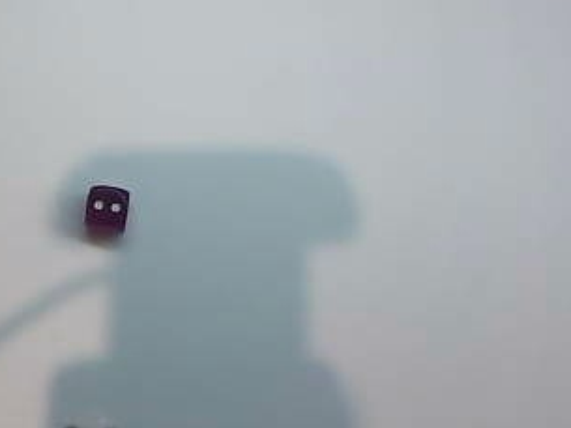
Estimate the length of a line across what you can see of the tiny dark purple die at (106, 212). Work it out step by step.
Real span: about 1.3 cm
Endpoints: (106, 185), (106, 232)
Span in pixels = 232 - 185 = 47 px
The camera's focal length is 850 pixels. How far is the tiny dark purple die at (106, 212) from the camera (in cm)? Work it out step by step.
Distance = focal length * real span / span in pixels = 850 * 1.3 / 47 = 23.5 cm
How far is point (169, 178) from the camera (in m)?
0.260
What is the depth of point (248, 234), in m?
0.257
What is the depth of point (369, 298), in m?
0.253
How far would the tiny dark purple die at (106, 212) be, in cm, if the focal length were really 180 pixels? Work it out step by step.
Distance = focal length * real span / span in pixels = 180 * 1.3 / 47 = 5.0 cm
